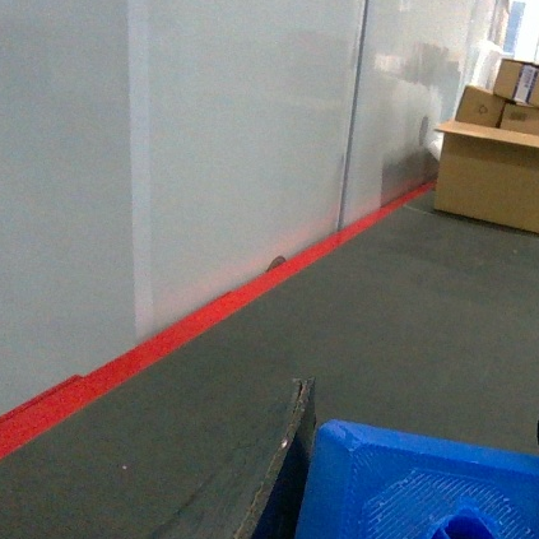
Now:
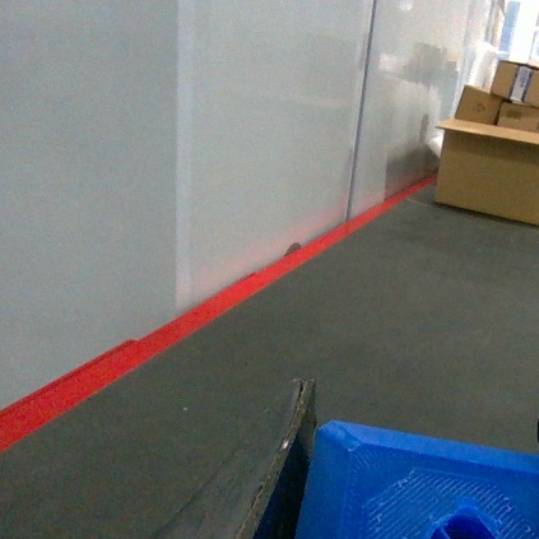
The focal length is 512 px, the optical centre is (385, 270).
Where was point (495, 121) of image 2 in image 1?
[497, 124]
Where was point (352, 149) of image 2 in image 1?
[343, 154]
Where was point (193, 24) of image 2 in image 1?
[149, 16]
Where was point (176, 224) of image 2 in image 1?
[134, 242]
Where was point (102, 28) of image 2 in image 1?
[30, 17]
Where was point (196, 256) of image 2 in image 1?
[160, 276]
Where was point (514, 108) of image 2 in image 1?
[518, 110]
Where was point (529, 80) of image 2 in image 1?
[534, 80]
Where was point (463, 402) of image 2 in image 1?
hidden
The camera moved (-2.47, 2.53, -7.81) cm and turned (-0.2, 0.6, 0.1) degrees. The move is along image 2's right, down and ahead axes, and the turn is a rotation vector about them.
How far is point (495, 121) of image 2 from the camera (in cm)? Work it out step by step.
In image 1: (497, 124)
Lens distortion: small
Without the rotation = (497, 124) rotated by (0.2, -0.6, -0.1) degrees = (491, 122)
Disparity in x = 491 − 495 = -4 px, too small to triangulate
Estimated depth ≈ 145.9 cm
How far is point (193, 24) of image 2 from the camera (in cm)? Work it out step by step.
In image 1: (149, 16)
Lens distortion: small
Without the rotation = (149, 16) rotated by (0.2, -0.6, -0.1) degrees = (142, 13)
Disparity in x = 142 − 193 = -51 px
Pixels from centre = 142 − 385 = -243 px
Depth = (focal length × move right − pixels from centre × move ahead) ÷ disparity = (512 × (-2.47) − (-243) × (-7.81)) ÷ (-51) = (-1264.64 − 1897.83) ÷ (-51) = -3162.47 ÷ (-51) = 62.0 cm
